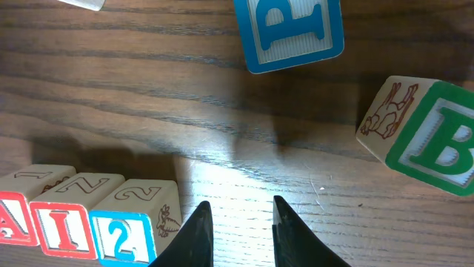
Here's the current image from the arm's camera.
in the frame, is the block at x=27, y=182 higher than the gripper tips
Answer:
Yes.
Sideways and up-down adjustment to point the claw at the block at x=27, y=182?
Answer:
0.101 metres left and 0.001 metres up.
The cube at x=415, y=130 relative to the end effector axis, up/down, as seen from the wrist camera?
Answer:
0.041 metres up.
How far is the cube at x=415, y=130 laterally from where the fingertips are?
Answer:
0.057 metres right.
